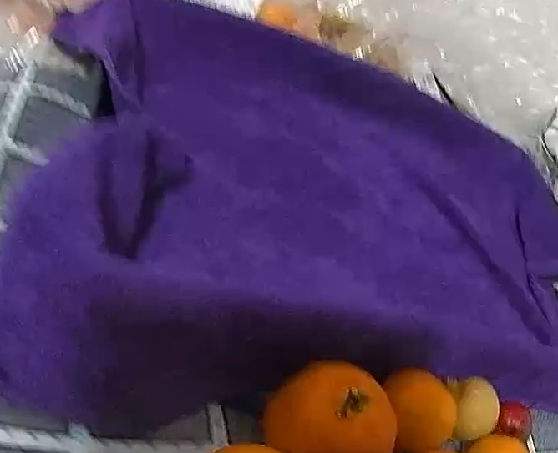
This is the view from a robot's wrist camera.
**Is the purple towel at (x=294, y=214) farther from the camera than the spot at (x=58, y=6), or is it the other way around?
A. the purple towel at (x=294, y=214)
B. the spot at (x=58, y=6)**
B.

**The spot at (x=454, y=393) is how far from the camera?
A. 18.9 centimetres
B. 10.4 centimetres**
A.

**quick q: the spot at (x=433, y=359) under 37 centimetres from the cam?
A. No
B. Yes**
B.

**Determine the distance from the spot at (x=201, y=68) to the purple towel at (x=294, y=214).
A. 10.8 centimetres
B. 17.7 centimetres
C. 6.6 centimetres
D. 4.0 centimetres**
A.

